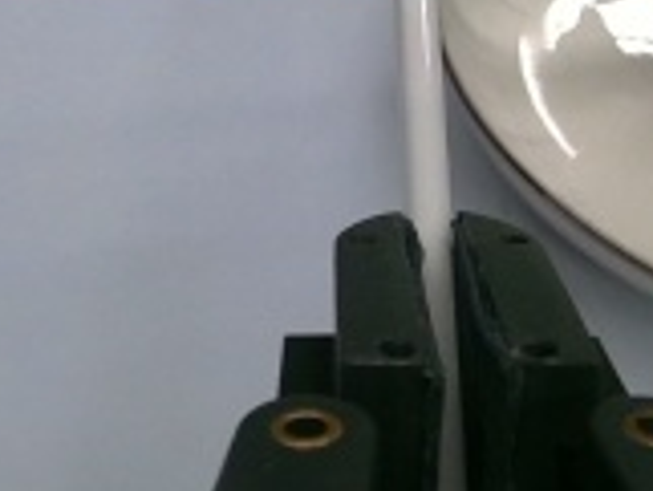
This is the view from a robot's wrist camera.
[request] Could you estimate how far the point at (371, 6) is from the camera? Use m. Return JSON.
[reply] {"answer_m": 0.247}
[request] From the camera, how far is the point at (638, 18)? Use m. Return JSON.
[reply] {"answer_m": 0.234}
[request] So how much further back is the point at (46, 38) than the point at (431, 148), then? Use m. Return JSON.
[reply] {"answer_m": 0.115}
[request] I want the one farther from the camera, the point at (322, 34) or the point at (188, 221). Return JSON.
[reply] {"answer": "point at (322, 34)"}
[request] How far into the scene is the point at (452, 26), counting from the camera? Use m. Return JSON.
[reply] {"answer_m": 0.203}
[request] What's the length of the vector from the point at (322, 34) to the point at (188, 221)? Use m. Return JSON.
[reply] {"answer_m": 0.071}
